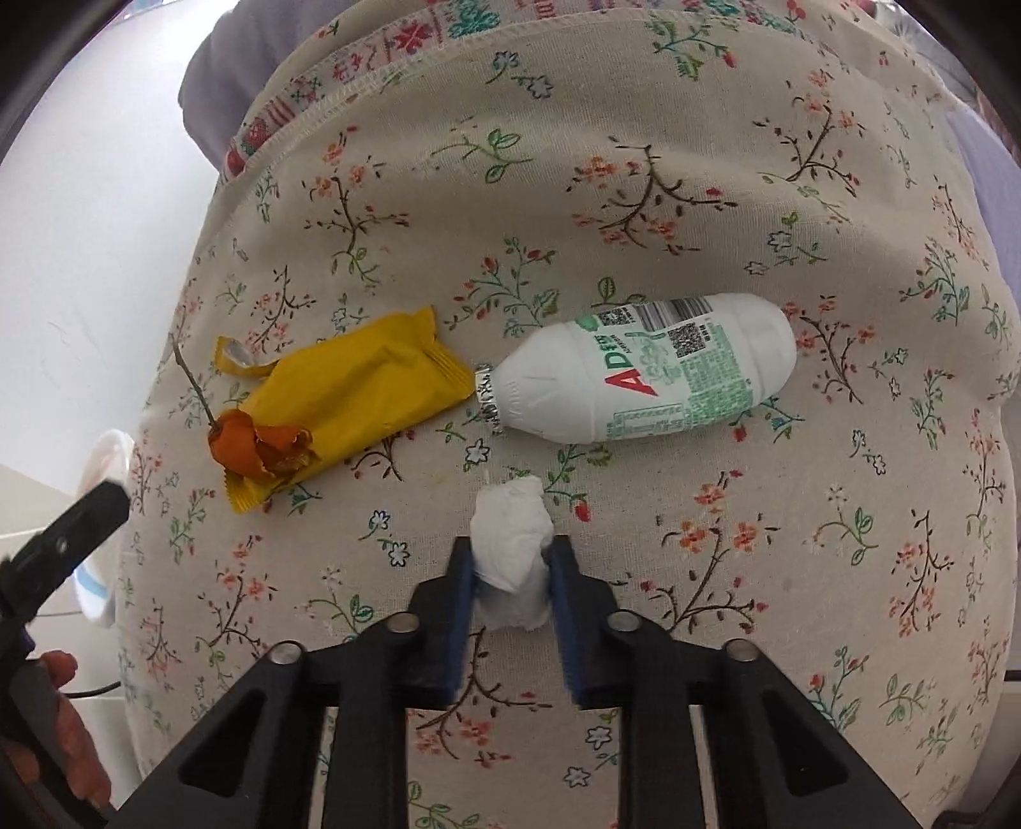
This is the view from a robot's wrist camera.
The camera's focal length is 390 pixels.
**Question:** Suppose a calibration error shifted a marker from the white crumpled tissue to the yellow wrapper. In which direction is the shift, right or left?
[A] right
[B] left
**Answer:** [B]

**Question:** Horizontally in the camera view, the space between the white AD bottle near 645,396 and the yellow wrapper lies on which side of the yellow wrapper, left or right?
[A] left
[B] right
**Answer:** [B]

